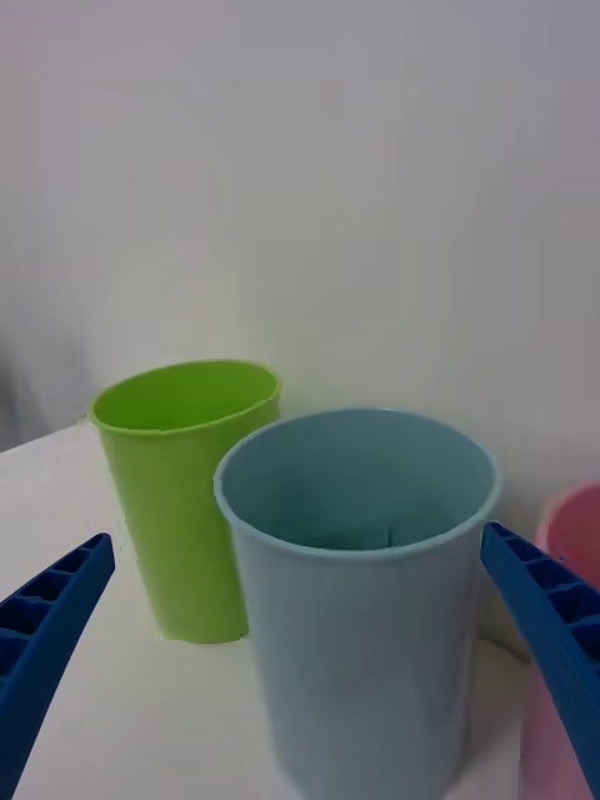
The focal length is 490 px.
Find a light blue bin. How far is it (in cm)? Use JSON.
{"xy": [356, 588], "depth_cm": 22.9}
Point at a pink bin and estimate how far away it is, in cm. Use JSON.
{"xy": [550, 740], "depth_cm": 21.1}
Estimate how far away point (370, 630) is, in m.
0.243
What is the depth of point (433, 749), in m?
0.294
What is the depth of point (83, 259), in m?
0.780
